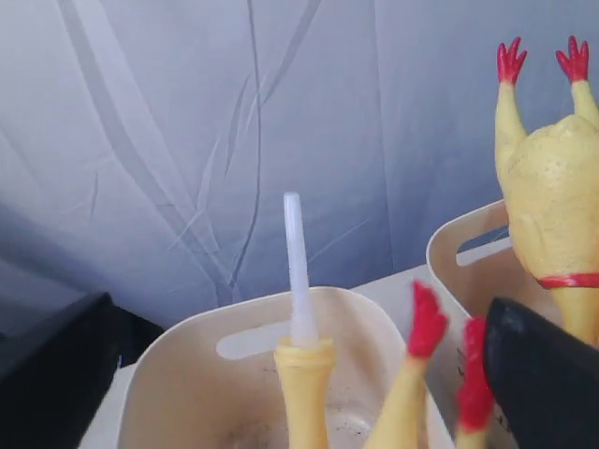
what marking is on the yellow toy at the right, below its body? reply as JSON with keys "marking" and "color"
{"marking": "band", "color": "red"}
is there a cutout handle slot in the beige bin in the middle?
Yes, the middle bin has a slot cut near its rim.
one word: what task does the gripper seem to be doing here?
Picking
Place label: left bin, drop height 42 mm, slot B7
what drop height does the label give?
42 mm
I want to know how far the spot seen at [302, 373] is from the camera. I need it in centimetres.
31.6 cm
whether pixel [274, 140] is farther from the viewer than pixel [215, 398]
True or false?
true
